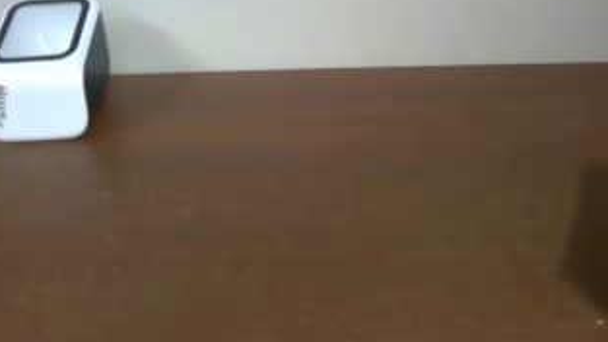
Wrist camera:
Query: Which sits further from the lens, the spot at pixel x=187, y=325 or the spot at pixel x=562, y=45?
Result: The spot at pixel x=562, y=45
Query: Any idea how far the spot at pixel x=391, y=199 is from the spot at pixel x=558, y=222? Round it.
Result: 11 cm
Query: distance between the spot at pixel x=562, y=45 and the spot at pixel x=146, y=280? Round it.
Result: 46 cm
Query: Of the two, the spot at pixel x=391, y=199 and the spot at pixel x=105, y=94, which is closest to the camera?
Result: The spot at pixel x=391, y=199
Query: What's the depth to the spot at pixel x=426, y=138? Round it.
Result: 50 cm
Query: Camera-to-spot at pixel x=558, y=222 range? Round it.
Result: 40 cm
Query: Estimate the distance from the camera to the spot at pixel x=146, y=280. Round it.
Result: 38 cm
